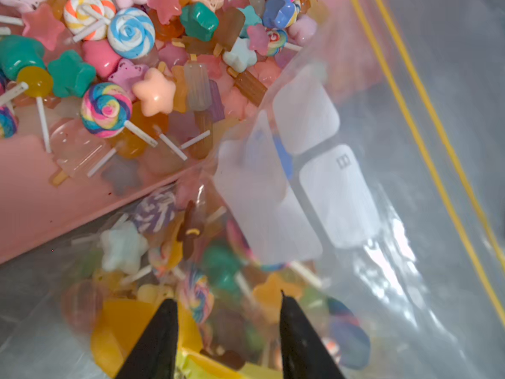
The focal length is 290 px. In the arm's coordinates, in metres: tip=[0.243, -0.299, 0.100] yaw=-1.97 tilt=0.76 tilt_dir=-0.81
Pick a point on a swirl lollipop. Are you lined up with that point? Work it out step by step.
Swirl lollipop: at (132, 35)
Where the gripper would land, going straight down: (182, 271)
Error right in the picture ≈ -0.036 m
Error up in the picture ≈ 0.122 m
Picture right, in the arm's axes = (cos(yaw), sin(yaw)) = (cos(-1.97), sin(-1.97)) = (-0.389, -0.921)
Picture up, in the arm's axes = (-sin(yaw), cos(yaw)) = (0.921, -0.389)
Move = error right · picture right + error up · picture up = -0.036 · (-0.389, -0.921) + 0.122 · (0.921, -0.389) = (0.126, -0.014) m
Goal = tip + move = (0.243, -0.299) + (0.126, -0.014) = (0.369, -0.313) m
Distance to move = √(0.126² + (-0.014)²) = 0.127 m
Lined up (within 0.02 m)? 0.127 ≥ 0.02, so no
